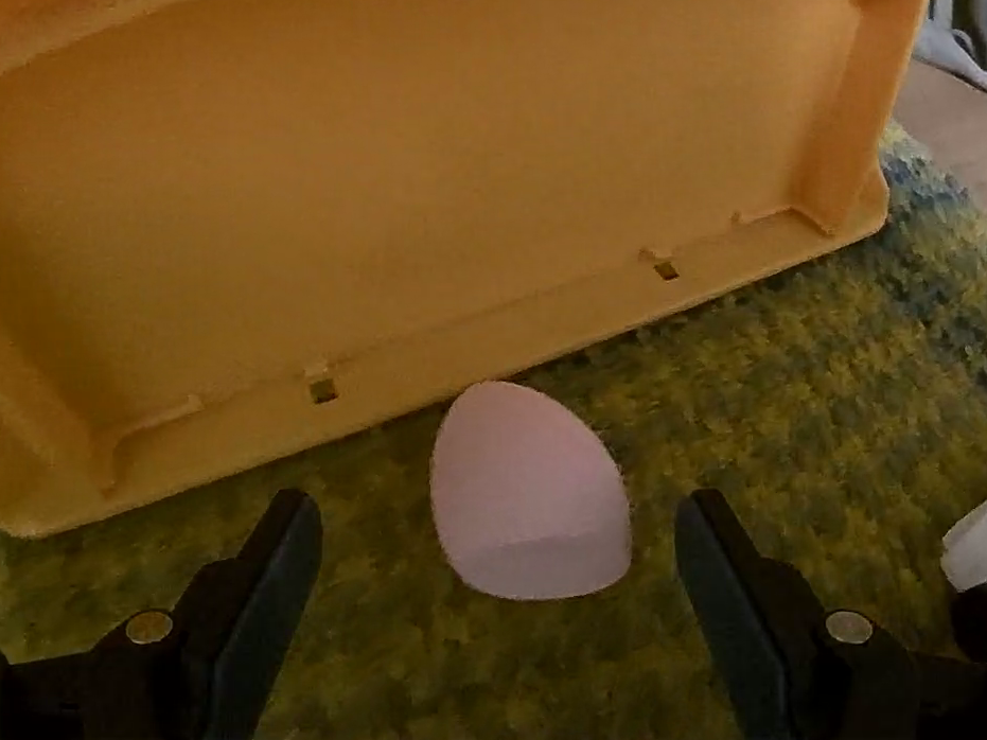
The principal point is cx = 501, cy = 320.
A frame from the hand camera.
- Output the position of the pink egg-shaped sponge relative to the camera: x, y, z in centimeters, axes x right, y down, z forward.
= (0.5, 2.8, 11.5)
